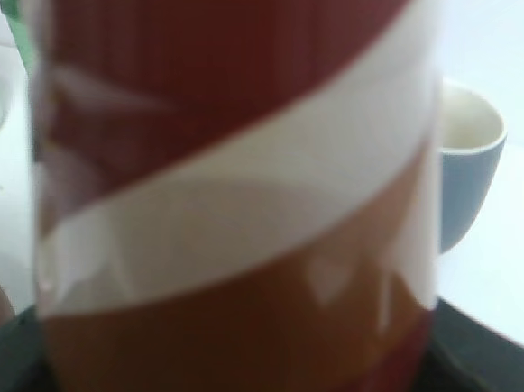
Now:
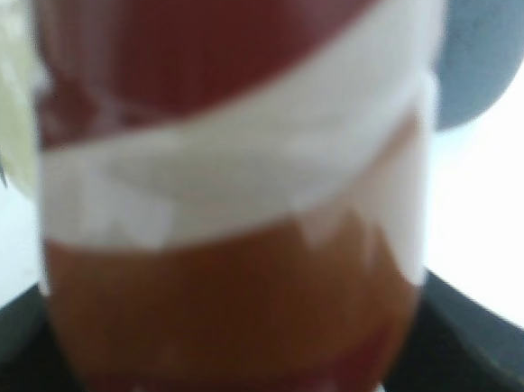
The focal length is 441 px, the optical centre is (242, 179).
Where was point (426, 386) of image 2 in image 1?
on the gripper
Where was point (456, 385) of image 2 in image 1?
on the gripper
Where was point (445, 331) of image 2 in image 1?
on the gripper
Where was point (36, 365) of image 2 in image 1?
on the gripper
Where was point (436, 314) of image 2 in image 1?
on the gripper
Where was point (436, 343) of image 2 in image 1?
on the gripper
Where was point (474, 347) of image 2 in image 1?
on the gripper
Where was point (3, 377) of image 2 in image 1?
on the gripper
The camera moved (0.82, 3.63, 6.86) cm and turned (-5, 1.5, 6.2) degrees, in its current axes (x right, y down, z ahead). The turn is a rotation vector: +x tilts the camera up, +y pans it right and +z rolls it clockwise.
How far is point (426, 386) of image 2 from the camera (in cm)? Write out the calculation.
Same point in image 1: it moves with the camera, so can't triangulate
Estimated depth ≈ 8.2 cm
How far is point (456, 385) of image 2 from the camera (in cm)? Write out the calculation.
Same point in image 1: it moves with the camera, so can't triangulate
Estimated depth ≈ 7.3 cm
